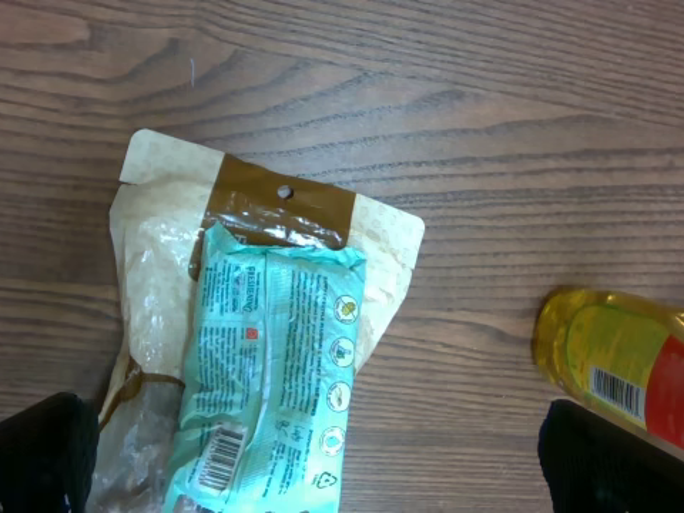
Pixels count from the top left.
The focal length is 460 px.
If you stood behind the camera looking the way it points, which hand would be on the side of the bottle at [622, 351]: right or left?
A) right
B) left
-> A
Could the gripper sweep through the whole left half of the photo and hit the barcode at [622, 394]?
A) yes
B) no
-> B
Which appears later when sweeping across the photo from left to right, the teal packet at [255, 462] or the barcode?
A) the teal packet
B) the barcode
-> B
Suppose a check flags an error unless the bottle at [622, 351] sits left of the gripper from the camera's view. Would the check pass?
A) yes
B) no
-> B
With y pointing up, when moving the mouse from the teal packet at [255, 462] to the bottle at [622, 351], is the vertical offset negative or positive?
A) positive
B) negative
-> A
